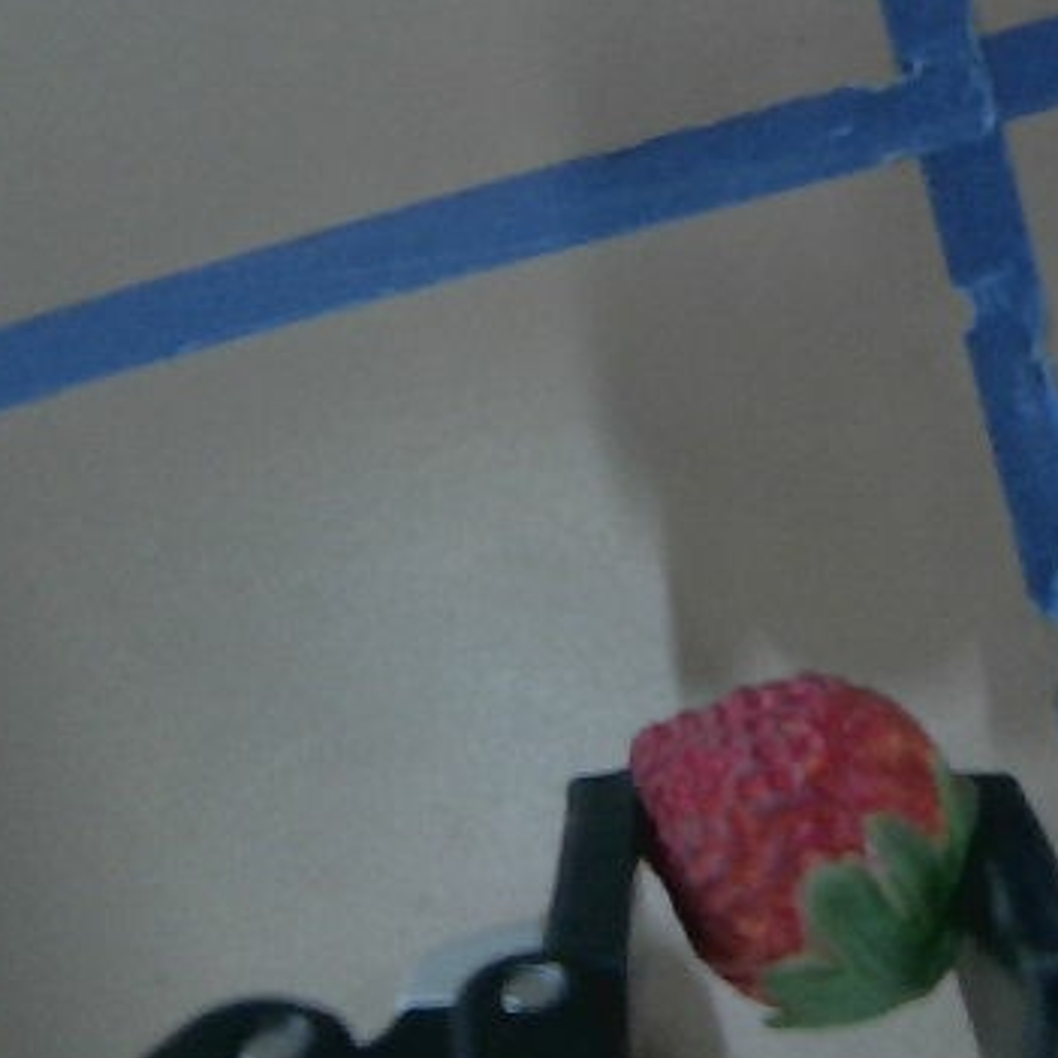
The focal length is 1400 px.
(1) Do you know how wide the strawberry is? Tell me briefly.
Solution: Looks like 32 mm.
(2) camera to the strawberry distance pls
Tell me briefly.
Solution: Maybe 134 mm.
